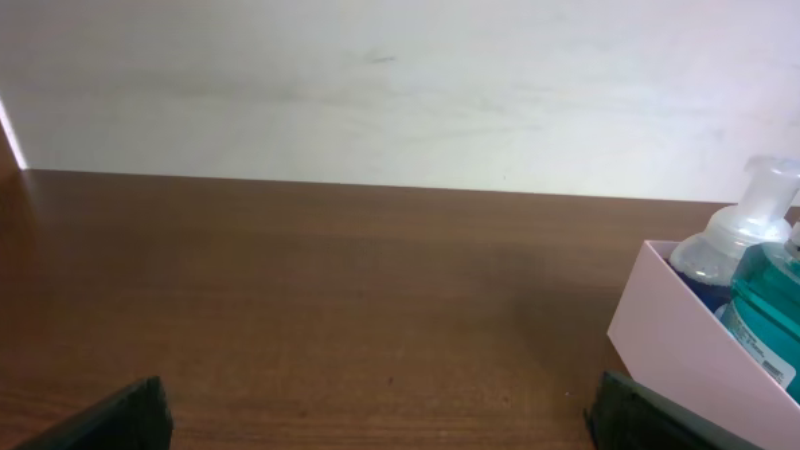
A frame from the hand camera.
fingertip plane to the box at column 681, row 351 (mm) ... 146
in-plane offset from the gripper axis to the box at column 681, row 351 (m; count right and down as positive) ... 0.19, 0.11
